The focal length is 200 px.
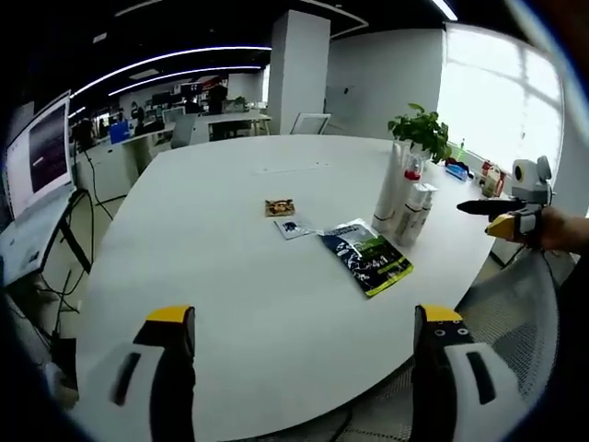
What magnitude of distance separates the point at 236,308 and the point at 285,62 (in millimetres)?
3005

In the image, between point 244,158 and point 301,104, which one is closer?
point 244,158

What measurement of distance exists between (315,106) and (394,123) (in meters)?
2.243

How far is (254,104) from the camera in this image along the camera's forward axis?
4.381m

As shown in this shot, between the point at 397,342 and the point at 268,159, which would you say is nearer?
the point at 397,342

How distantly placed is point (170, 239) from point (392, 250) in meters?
0.418

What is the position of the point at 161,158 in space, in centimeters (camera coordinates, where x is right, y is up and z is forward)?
(-66.3, 29.9, 73.6)

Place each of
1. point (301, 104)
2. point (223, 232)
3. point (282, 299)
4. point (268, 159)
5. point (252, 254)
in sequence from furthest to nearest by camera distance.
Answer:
point (301, 104) → point (268, 159) → point (223, 232) → point (252, 254) → point (282, 299)

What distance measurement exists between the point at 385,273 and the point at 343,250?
0.082 metres

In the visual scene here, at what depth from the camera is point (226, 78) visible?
13.156 ft

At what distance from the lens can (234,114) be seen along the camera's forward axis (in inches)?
105.12

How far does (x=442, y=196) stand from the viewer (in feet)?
1.921

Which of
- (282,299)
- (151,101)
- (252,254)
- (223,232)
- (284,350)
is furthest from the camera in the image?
(151,101)

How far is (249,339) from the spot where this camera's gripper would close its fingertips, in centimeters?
12.4

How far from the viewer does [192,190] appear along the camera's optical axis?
478mm

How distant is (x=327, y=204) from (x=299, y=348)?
1.081 feet

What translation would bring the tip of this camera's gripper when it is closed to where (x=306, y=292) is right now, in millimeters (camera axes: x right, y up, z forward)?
(14, -49, 132)

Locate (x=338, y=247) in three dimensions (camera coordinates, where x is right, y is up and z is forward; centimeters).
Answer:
(6.9, -4.6, 32.9)

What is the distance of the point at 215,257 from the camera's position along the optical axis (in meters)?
0.295

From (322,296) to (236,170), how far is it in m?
0.496

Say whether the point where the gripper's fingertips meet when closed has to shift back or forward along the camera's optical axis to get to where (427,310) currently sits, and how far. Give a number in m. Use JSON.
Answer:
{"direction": "back", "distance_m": 0.043}

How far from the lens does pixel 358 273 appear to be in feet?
0.928

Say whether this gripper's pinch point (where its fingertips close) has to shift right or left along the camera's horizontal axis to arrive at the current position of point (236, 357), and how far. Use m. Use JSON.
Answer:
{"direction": "left", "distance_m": 0.067}

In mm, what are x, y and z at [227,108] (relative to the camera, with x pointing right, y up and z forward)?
(-1294, 2061, 2967)

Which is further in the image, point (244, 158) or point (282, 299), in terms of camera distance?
point (244, 158)

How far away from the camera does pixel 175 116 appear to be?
235.3 cm

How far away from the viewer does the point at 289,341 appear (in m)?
0.196
